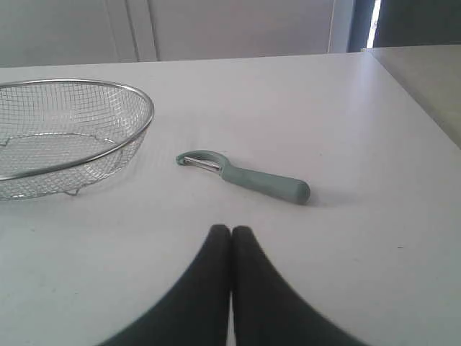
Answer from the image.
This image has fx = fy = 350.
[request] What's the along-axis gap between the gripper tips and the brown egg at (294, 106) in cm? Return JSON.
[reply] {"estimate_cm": null}
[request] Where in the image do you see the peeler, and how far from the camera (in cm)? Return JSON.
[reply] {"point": [248, 178], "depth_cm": 37.7}
